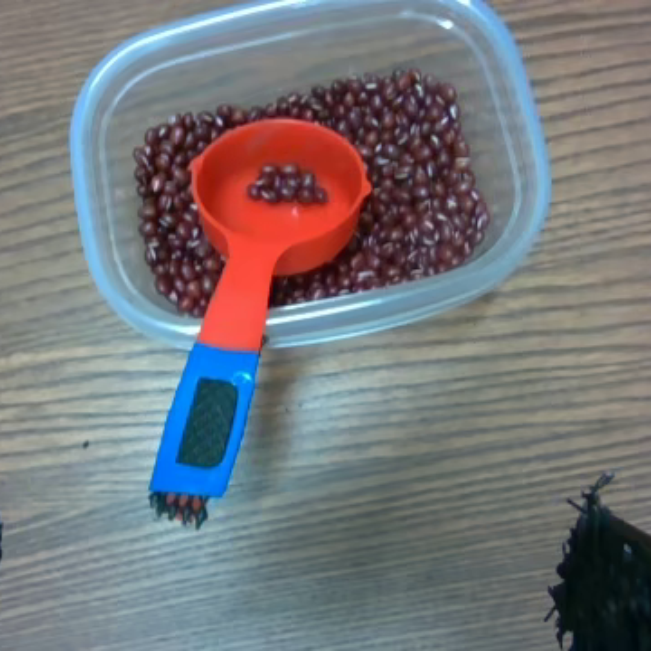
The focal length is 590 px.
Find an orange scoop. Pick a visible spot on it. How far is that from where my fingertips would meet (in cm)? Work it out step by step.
Where the fingertips would meet: at (285, 538), depth ≈ 9.5 cm
Orange scoop: at (284, 254), depth ≈ 20.0 cm
Ahead = object depth - fingertip depth = 20.0 - 9.5 = 10.5 cm
Right of the fingertips ≈ 0.0 cm
Down from the fingertips ≈ -5.8 cm
Straight-line distance = sqrt(ahead^2 + right^2 + down^2) = sqrt(10.5^2 + 0.0^2 + (-5.8)^2) = 12.0 cm
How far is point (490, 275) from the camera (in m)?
0.189
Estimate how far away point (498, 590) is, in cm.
24.3
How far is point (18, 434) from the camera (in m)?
0.265
